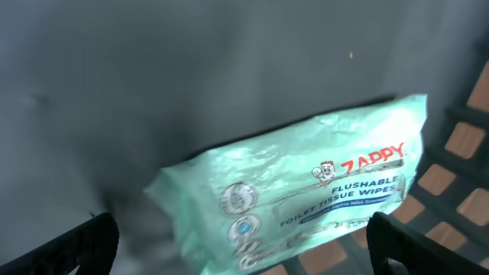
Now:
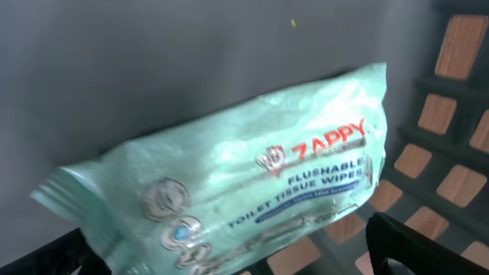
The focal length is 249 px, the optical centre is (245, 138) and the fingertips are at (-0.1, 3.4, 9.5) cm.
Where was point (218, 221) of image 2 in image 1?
[273, 220]
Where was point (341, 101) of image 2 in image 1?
[386, 125]
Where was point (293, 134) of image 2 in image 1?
[343, 151]
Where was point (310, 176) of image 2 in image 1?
[351, 188]
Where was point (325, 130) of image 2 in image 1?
[370, 150]
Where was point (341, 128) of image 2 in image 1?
[383, 150]
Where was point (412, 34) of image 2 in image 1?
[451, 69]
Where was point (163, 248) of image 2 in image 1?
[227, 240]
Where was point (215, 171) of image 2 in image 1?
[279, 179]
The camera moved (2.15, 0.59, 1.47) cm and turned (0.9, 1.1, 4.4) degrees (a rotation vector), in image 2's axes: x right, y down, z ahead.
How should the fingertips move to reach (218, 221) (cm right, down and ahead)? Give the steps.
In image 1: (273, 220)
Lens distortion: small
With the camera's turn undone = (273, 220) rotated by (-0.9, -1.1, -4.4) degrees = (275, 222)
Disparity in x = 275 - 218 = 57 px
Pixels from centre = 275 - 245 = 30 px
Depth = (focal length * move right - pixels from centre * move ahead) / disparity = (249 * 2.15 - 30 * 1.47) / 57 = (535.35 - 44.1) / 57 = 491.25 / 57 = 8.6 cm
Right of the camera = (x - centre x) * depth / focal length = (218 - 245) * 8.6 / 249 = -0.9 cm
Down from the camera = (y - centre y) * depth / focal length = (221 - 138) * 8.6 / 249 = 2.9 cm
From the fingertips = (right, down, depth) - fingertips = (-0.9, 2.9, 8.6) - (-0.1, 3.4, 9.5) = (-0.8, -0.5, -0.9) cm
Would closing now pinch that exact spot? yes
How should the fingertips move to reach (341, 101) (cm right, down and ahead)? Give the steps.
In image 1: (386, 125)
Lens distortion: small
With the camera's turn undone = (386, 125) rotated by (-0.9, -1.1, -4.4) degrees = (378, 119)
Disparity in x = 378 - 341 = 37 px
Pixels from centre = 378 - 245 = 133 px
Depth = (focal length * move right - pixels from centre * move ahead) / disparity = (249 * 2.15 - 133 * 1.47) / 37 = (535.35 - 195.51) / 37 = 339.84 / 37 = 9.2 cm
Right of the camera = (x - centre x) * depth / focal length = (341 - 245) * 9.2 / 249 = 3.5 cm
Down from the camera = (y - centre y) * depth / focal length = (101 - 138) * 9.2 / 249 = -1.4 cm
From the fingertips = (right, down, depth) - fingertips = (3.5, -1.4, 9.2) - (-0.1, 3.4, 9.5) = (3.6, -4.8, -0.3) cm
Would closing now pinch that exact spot? no
